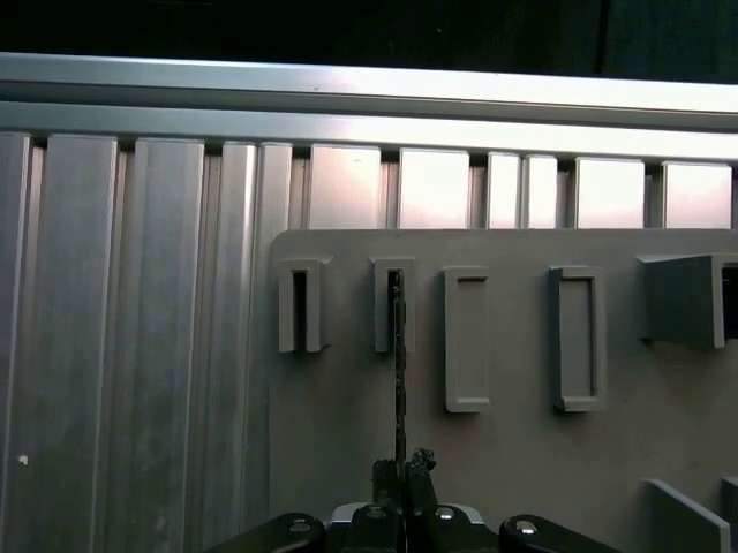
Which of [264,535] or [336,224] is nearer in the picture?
[264,535]

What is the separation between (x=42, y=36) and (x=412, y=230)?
1.24 metres

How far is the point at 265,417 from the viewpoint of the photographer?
19.8cm

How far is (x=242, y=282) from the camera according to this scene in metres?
0.20

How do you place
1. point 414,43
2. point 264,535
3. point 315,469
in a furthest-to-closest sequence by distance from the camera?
1. point 414,43
2. point 315,469
3. point 264,535

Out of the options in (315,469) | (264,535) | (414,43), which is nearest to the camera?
(264,535)

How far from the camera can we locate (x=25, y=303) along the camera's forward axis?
0.652 feet

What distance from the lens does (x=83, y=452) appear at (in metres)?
0.20

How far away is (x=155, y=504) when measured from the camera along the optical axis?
19.8cm

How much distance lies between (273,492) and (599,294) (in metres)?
0.16

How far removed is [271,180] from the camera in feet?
0.66

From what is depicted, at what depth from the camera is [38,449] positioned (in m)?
0.20

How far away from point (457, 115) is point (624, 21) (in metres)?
1.13

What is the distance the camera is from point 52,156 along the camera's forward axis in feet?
0.66

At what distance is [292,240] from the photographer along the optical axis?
196 millimetres

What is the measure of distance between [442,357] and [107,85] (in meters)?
0.19

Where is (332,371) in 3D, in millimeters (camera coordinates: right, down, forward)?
(-15, 38, 195)

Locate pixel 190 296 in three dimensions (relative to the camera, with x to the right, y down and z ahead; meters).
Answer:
(-0.077, 0.006, 0.199)

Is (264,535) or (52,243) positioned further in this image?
(52,243)

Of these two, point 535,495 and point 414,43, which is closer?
point 535,495

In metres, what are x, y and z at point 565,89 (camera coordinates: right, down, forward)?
(0.089, -0.087, 0.203)

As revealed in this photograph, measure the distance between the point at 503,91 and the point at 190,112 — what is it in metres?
0.14

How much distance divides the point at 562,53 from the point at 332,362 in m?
1.10
